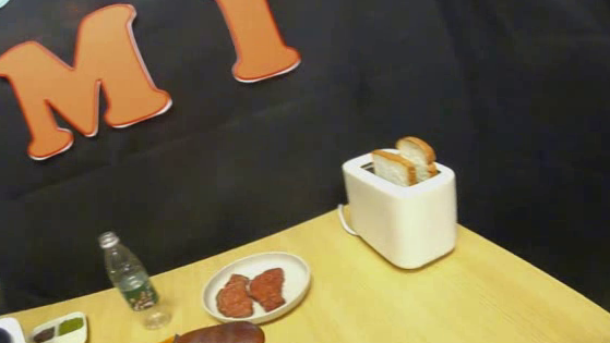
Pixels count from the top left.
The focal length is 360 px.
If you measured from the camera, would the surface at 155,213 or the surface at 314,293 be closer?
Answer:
the surface at 314,293
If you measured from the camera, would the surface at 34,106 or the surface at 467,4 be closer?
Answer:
the surface at 34,106
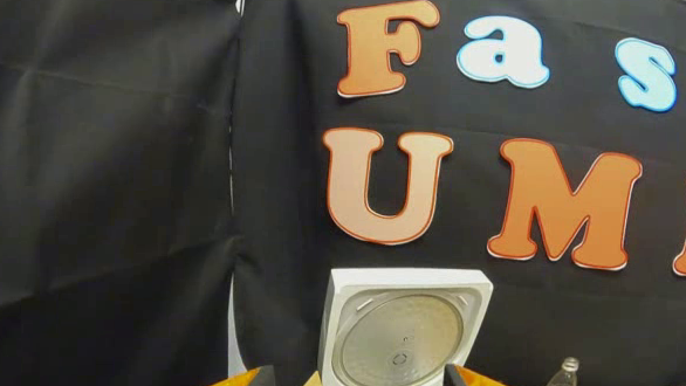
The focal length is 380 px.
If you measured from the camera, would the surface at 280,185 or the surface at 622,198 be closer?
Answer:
the surface at 622,198
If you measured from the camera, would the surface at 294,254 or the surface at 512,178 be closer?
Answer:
the surface at 512,178
